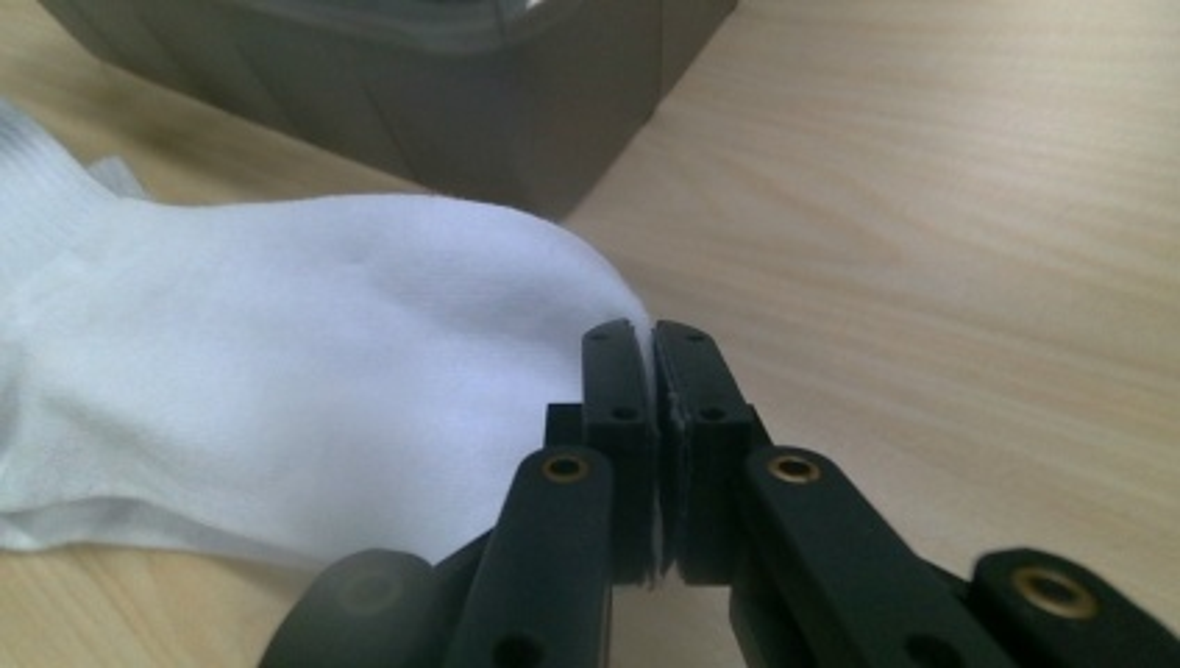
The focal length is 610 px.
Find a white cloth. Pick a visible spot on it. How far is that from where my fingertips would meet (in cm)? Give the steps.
Where the fingertips would meet: pixel (636, 368), depth ≈ 11.2 cm
White cloth: pixel (288, 366), depth ≈ 13.7 cm
Forward = object depth - fingertip depth = 13.7 - 11.2 = 2.5 cm
Right of the fingertips ≈ -7.7 cm
Down from the fingertips ≈ 0.1 cm
Total distance = √(forward² + right² + down²) = √(2.5² + (-7.7)² + 0.1²) = 8.1 cm
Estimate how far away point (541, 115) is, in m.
0.16
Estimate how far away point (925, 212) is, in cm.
18.4
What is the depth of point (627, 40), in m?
0.18
